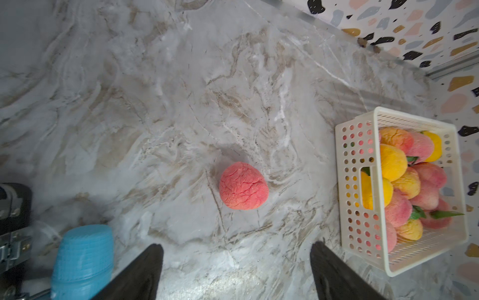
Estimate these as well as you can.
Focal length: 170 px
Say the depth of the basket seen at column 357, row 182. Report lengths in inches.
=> 11.6
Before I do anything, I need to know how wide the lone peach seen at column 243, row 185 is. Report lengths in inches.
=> 2.3
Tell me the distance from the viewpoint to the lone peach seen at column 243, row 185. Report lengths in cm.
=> 20.1
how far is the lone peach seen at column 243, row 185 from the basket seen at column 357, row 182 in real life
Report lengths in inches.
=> 8.9
